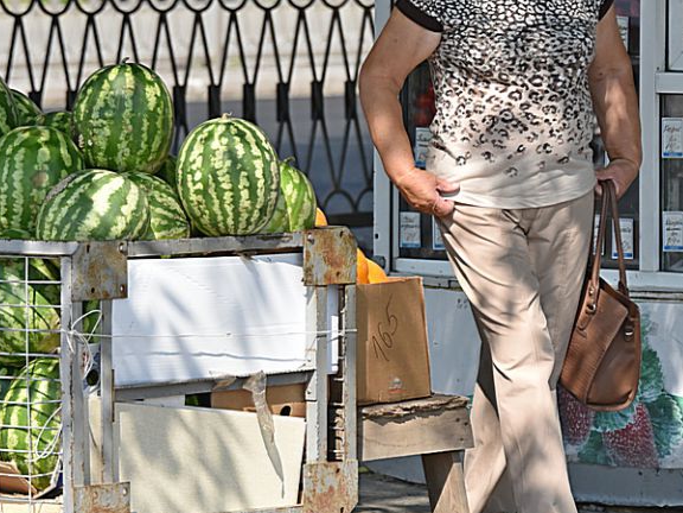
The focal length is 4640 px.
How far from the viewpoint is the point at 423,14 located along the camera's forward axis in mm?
11086

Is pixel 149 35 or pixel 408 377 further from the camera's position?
pixel 149 35

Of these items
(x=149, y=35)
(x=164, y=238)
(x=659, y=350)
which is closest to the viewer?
(x=164, y=238)

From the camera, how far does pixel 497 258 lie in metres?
11.1

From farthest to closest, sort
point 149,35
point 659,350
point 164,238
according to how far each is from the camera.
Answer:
point 149,35
point 659,350
point 164,238

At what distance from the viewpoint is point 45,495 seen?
33.8ft

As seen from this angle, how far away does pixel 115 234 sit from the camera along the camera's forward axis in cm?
1020

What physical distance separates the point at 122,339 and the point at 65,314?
0.26m

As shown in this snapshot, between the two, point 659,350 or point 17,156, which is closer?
point 17,156

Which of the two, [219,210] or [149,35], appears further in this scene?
[149,35]

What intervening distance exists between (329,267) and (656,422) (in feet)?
7.95

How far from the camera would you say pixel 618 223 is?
1159cm

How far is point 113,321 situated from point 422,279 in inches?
135

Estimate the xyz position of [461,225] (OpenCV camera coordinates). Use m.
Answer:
(0.29, -0.08, 11.19)

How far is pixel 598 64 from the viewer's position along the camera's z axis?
11532 mm

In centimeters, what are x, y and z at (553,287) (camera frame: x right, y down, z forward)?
(52, 8, 1137)

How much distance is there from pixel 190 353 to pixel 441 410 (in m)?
1.13

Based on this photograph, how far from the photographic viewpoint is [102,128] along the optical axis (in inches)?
429

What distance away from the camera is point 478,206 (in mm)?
11139

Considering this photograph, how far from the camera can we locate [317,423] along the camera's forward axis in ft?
35.2

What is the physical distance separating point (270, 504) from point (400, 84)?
1.19 metres

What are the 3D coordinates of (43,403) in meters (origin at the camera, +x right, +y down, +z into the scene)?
(-0.66, 0.32, 10.21)

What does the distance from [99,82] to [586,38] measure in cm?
119
